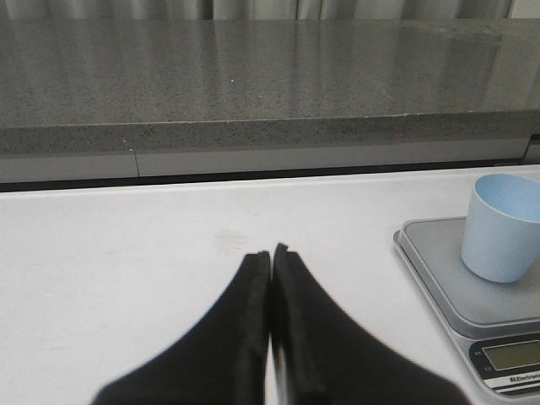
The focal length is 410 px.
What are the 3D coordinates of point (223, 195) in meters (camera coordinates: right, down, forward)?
(-0.065, 0.016, 0.568)

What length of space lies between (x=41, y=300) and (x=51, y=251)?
0.246 feet

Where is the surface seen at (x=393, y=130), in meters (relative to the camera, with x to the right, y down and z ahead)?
(0.173, -0.075, 0.584)

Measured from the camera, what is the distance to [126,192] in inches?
22.45

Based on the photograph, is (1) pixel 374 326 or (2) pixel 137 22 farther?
(2) pixel 137 22

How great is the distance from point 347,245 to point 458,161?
0.906 feet

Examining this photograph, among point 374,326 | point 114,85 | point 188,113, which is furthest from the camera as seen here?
point 114,85

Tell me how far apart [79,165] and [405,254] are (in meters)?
0.432

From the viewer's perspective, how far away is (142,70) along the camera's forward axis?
27.75 inches

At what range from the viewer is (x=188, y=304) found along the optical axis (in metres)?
0.411

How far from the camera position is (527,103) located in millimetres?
614

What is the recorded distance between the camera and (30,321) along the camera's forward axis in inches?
15.36

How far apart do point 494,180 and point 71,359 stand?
16.22 inches

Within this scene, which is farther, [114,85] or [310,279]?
[114,85]

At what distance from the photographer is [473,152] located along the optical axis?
2.098 ft

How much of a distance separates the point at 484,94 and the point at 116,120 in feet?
1.776

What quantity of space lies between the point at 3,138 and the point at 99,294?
25.5cm

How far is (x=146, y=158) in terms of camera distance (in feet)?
1.861

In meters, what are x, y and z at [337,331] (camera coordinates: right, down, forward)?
(0.012, 0.027, 0.077)

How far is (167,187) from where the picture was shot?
0.582 metres

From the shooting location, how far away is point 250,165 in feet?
1.961

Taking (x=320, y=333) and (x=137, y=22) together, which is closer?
(x=320, y=333)

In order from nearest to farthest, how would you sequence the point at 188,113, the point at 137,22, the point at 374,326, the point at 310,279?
1. the point at 310,279
2. the point at 374,326
3. the point at 188,113
4. the point at 137,22
